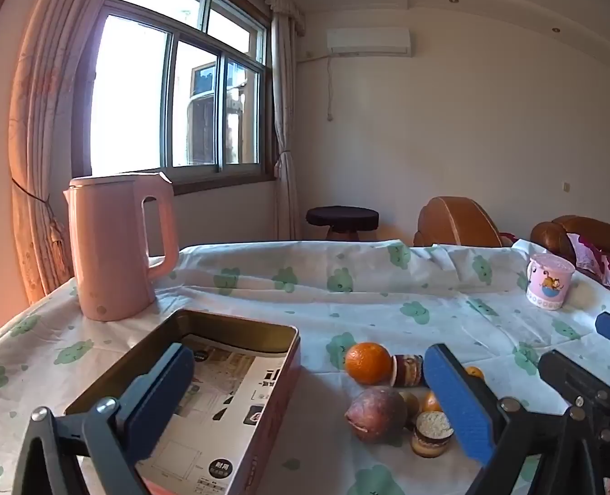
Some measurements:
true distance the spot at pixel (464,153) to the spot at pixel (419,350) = 2.48 meters.
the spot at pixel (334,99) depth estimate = 2.40 meters.
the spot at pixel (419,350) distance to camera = 0.29 meters.
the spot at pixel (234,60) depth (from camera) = 1.75 meters.
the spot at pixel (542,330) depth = 0.30 meters.
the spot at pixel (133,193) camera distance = 0.35 meters.
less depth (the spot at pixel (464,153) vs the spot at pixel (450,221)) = The spot at pixel (450,221).
